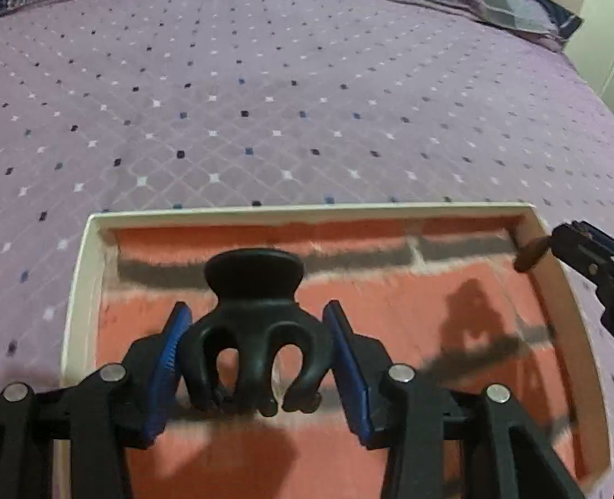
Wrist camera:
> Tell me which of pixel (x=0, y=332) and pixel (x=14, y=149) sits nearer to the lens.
Pixel (x=0, y=332)
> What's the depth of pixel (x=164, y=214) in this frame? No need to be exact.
0.18 m
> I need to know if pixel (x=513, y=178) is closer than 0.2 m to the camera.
No
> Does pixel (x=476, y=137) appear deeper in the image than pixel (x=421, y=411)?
Yes
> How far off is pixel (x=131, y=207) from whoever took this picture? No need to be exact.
0.21 m
